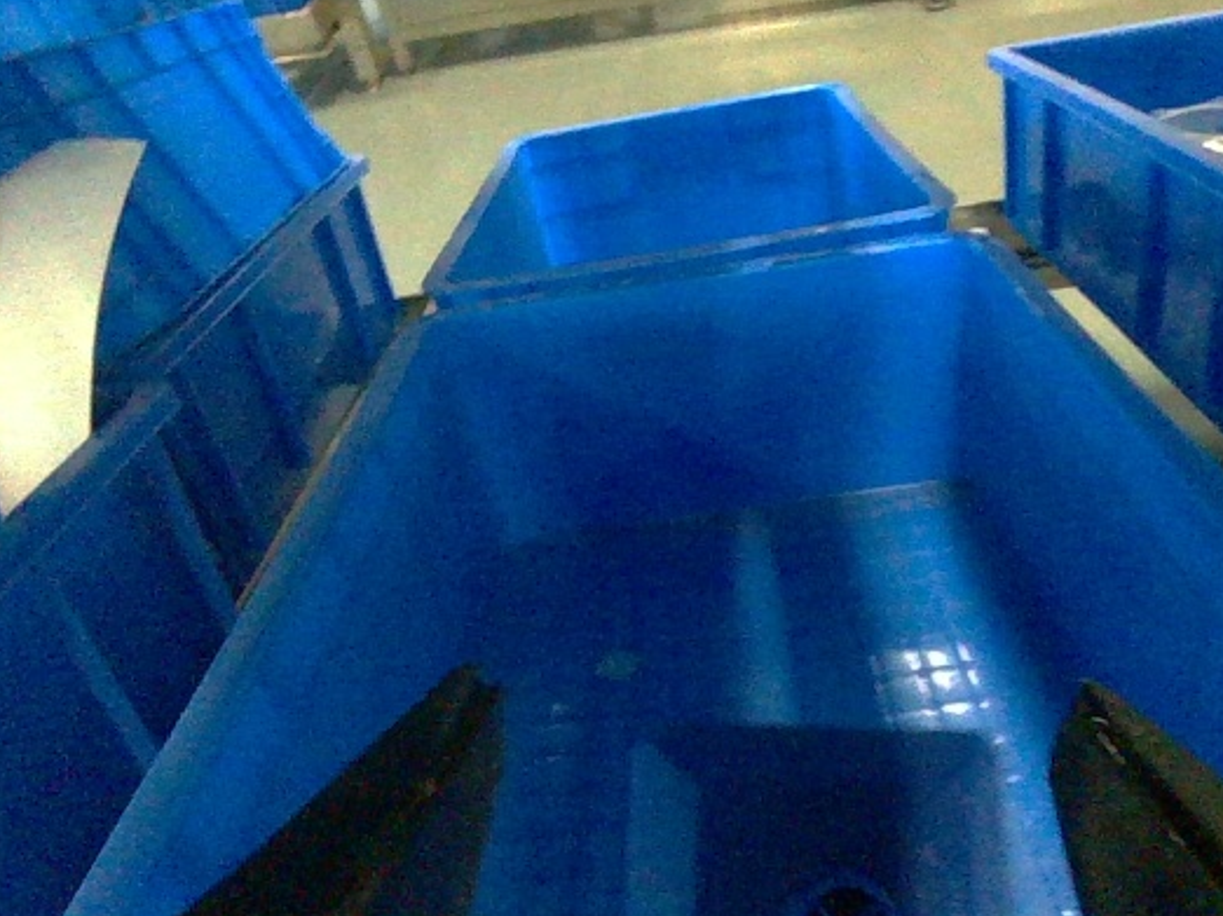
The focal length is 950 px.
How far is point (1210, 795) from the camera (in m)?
0.079
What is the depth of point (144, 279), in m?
0.562
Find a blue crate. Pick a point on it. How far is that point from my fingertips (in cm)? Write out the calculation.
Where the fingertips would meet: pixel (788, 675), depth ≈ 10.0 cm
Blue crate: pixel (575, 193), depth ≈ 90.7 cm
Ahead = object depth - fingertip depth = 90.7 - 10.0 = 80.7 cm
Right of the fingertips ≈ -13.5 cm
Down from the fingertips ≈ -28.2 cm
Distance = sqrt(ahead^2 + right^2 + down^2) = sqrt(80.7^2 + (-13.5)^2 + (-28.2)^2) = 86.5 cm
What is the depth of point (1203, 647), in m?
0.298
